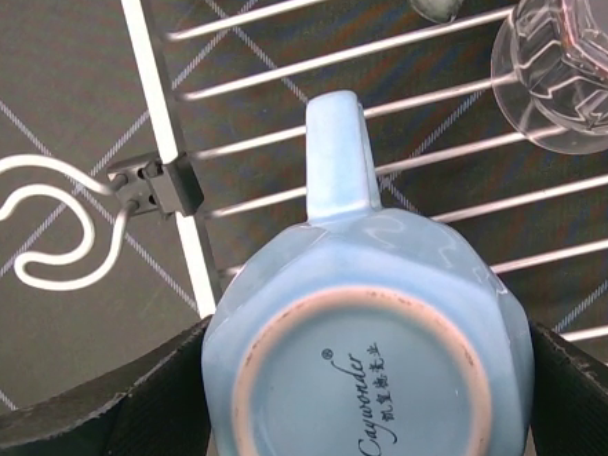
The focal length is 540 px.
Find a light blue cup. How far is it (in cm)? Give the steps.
Location: (370, 354)
Edges: (236, 277), (529, 407)
Apparent size = sqrt((529 - 236)**2 + (407 - 277)**2) = 321 px
Actual size ~ 6.5 cm
Depth = focal length * actual size / apparent size = 540 * 6.5 / 321 = 10.9 cm
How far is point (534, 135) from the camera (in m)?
0.195
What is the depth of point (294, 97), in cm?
25.0
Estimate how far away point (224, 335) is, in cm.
10.3
